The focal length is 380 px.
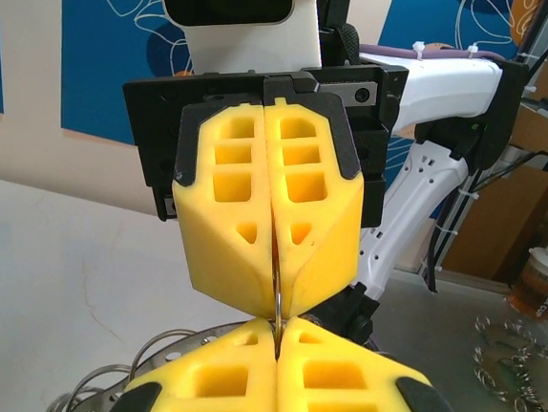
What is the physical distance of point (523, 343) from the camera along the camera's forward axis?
0.663 meters

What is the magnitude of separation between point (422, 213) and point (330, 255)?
384 millimetres

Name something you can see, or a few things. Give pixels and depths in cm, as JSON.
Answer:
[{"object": "cup", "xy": [541, 281], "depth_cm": 72.7}]

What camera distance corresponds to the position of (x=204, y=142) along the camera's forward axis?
107 millimetres

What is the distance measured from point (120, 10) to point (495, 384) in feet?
2.782

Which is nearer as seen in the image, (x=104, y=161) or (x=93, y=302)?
(x=93, y=302)

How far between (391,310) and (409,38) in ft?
1.545

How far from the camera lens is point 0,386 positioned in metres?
0.392

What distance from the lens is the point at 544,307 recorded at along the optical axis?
0.739m

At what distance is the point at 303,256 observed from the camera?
8.3 centimetres

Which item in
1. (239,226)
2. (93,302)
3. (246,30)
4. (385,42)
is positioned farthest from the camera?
(385,42)

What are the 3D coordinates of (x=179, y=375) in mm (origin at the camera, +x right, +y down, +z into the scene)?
(-17, 30, 68)

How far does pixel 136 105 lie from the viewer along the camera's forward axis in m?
0.135

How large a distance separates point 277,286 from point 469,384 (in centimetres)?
60.5

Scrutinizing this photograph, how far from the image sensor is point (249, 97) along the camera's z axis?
12.9 centimetres

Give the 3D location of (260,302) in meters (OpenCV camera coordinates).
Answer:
(-0.003, 0.021, 0.084)

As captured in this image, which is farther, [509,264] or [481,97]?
[509,264]

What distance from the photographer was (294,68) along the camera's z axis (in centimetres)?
14.9
